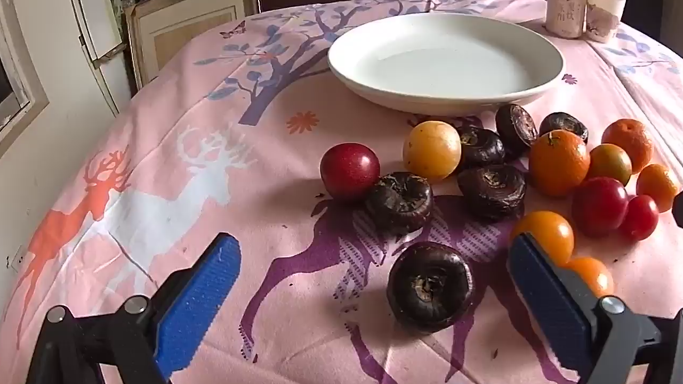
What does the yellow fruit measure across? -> 3.8 centimeters
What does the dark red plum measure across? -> 3.8 centimeters
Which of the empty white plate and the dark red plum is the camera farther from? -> The empty white plate
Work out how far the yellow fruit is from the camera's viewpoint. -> 20.6 centimeters
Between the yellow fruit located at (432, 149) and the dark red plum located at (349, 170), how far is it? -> 5.4 centimeters
